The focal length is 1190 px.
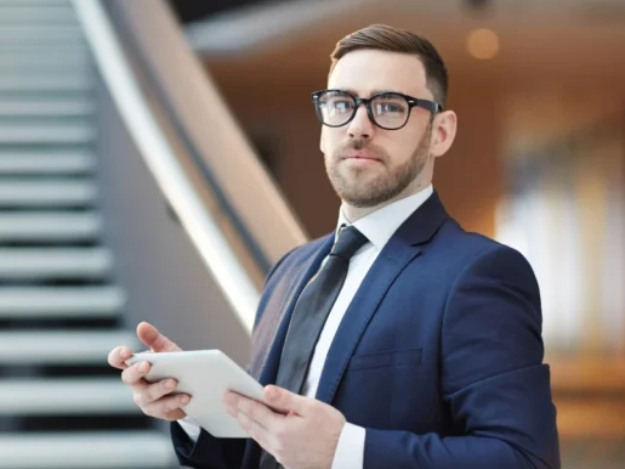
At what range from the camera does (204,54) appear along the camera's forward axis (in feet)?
37.0

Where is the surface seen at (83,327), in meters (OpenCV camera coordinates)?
(-0.85, 0.35, 4.39)

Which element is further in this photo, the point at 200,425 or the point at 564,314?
the point at 564,314

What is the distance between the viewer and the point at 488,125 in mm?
13695

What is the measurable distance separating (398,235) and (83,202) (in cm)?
368

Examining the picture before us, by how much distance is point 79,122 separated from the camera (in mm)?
5616

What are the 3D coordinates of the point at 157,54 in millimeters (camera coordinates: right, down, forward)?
(-591, -686, 4508)

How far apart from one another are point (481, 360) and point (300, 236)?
1529 millimetres

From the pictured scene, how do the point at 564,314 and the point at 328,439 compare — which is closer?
the point at 328,439

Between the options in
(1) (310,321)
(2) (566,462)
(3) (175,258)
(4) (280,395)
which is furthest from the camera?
(2) (566,462)

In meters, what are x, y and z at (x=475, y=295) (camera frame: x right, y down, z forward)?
(0.18, 0.07, 1.34)

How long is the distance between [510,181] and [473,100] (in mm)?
7101

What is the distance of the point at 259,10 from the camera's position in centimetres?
810

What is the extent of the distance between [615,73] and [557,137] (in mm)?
5206

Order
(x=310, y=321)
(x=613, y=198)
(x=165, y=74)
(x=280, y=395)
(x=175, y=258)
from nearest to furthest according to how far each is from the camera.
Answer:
(x=280, y=395) → (x=310, y=321) → (x=175, y=258) → (x=165, y=74) → (x=613, y=198)

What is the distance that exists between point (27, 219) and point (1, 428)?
122 centimetres

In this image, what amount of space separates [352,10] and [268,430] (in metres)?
7.97

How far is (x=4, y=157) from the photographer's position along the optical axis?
524cm

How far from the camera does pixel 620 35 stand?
34.3ft

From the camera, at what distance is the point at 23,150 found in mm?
5471

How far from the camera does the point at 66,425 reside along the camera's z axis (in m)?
3.85

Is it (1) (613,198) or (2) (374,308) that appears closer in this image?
(2) (374,308)

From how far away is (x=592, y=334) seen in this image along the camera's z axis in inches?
654
